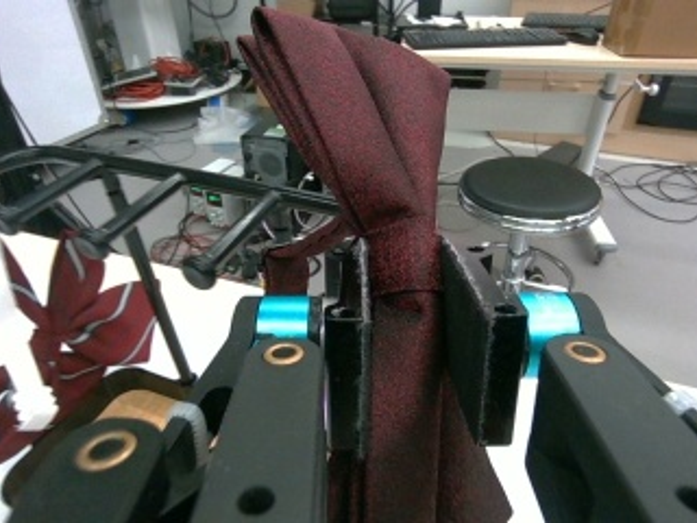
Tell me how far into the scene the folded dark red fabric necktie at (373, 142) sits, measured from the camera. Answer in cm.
That's 9.5 centimeters.
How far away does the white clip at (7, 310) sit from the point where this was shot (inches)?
The white clip at (7, 310) sits about 8.6 inches away.
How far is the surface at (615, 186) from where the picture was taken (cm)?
196.9 centimeters from the camera.
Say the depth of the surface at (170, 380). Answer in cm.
Maybe 30.9 centimeters.
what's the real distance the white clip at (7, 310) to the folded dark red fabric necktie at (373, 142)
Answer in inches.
8.3 inches or so.
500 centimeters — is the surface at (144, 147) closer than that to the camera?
yep
